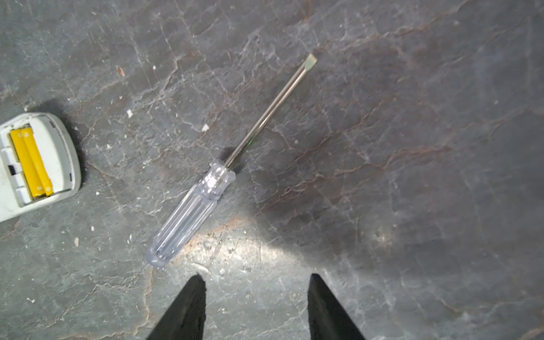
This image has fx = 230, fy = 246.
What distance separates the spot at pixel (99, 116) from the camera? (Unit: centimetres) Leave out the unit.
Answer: 14
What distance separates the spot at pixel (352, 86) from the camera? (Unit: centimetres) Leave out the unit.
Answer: 12
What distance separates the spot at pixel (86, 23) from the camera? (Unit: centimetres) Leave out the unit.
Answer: 13
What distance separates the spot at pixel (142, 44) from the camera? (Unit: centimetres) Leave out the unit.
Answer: 13
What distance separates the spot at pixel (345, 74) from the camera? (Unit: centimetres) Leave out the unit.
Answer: 12
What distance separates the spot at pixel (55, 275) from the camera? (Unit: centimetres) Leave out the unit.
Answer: 17
